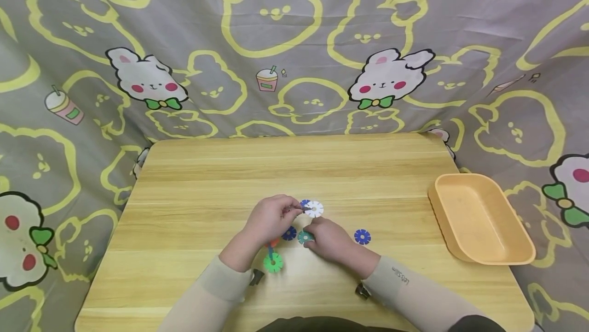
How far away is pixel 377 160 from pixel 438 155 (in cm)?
20.1

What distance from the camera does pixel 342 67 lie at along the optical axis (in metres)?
0.537

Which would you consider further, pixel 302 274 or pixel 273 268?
pixel 302 274

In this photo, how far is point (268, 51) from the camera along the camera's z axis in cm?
47.9

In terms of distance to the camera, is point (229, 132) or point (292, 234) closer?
point (292, 234)

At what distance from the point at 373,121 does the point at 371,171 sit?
18.4cm

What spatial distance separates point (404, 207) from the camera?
0.595m

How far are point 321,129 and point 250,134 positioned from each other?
0.241 meters

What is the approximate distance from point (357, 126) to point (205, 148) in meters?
0.523

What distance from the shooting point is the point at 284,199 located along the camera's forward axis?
1.426 feet

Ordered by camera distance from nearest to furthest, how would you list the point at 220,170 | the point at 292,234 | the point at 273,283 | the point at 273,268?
the point at 273,268 < the point at 273,283 < the point at 292,234 < the point at 220,170

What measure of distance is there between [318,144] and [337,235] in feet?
1.185

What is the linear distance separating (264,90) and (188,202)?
41.3 cm

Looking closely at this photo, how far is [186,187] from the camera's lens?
0.646m

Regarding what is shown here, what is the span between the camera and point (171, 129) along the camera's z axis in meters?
0.705

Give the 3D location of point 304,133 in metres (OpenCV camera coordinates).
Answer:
(0.034, -0.128, 0.745)

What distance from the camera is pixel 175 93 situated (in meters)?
0.574

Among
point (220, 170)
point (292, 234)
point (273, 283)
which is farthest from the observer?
point (220, 170)

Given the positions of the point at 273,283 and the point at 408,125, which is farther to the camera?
the point at 408,125

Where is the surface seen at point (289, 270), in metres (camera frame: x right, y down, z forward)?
(-0.012, 0.280, 0.520)

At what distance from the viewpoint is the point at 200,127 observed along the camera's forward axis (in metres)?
0.701

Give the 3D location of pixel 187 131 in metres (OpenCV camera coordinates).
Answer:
(-0.359, -0.132, 0.717)

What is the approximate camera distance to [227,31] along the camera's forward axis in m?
0.435
